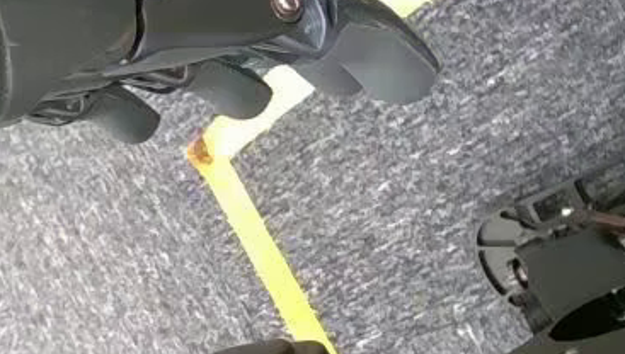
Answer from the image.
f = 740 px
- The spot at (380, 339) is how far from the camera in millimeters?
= 805
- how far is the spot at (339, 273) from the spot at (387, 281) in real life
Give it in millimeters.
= 57
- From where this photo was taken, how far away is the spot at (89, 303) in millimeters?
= 1071
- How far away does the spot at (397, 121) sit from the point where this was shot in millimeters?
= 737
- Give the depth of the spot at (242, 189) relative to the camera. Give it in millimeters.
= 862
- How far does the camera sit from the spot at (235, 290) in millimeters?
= 903
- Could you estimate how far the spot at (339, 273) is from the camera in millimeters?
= 813
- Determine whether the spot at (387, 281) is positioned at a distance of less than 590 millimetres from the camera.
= no
